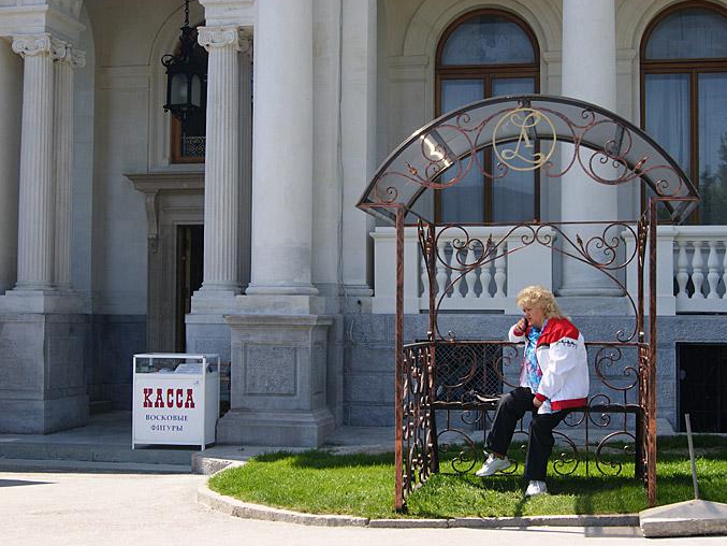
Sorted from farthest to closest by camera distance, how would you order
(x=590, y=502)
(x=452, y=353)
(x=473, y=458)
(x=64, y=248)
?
(x=64, y=248) > (x=452, y=353) > (x=473, y=458) > (x=590, y=502)

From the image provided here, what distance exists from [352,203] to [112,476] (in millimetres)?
4466

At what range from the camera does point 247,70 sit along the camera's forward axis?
1594 cm

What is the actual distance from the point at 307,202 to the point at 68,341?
168 inches

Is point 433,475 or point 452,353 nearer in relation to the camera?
point 433,475

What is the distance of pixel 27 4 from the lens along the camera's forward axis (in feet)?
50.1

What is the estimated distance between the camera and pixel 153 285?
725 inches

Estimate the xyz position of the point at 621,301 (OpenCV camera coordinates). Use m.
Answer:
(3.12, 0.34, 13.31)

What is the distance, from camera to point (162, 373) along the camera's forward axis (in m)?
13.2

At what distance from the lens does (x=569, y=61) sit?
44.3 feet

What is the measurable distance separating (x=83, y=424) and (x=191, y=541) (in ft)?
26.0

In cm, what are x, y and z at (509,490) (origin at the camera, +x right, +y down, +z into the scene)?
(122, 182, 922)

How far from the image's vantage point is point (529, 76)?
17251mm

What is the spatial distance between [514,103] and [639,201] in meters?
7.33

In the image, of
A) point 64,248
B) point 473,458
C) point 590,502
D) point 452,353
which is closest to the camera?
point 590,502

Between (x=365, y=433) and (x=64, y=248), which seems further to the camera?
(x=64, y=248)

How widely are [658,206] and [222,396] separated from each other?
281 inches

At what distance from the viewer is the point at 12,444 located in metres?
13.6

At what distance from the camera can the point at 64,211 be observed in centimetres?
1577

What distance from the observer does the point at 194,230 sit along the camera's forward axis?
18.9 m

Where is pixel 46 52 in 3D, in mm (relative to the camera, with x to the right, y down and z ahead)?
(-4356, -3035, 15218)

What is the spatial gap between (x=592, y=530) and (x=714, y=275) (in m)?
6.10
